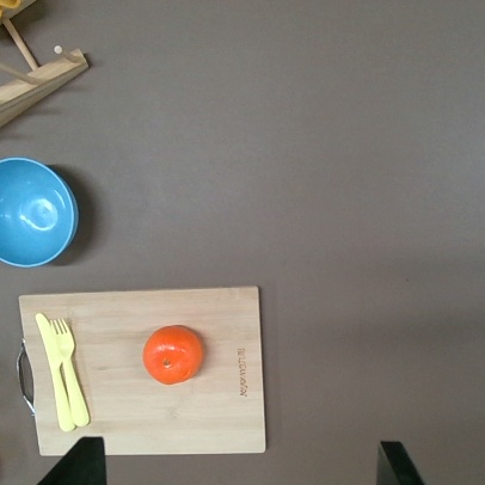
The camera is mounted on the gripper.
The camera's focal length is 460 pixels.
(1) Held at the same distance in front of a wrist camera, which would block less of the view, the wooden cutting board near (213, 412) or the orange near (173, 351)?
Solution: The orange
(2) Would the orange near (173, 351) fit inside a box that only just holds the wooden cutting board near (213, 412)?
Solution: Yes
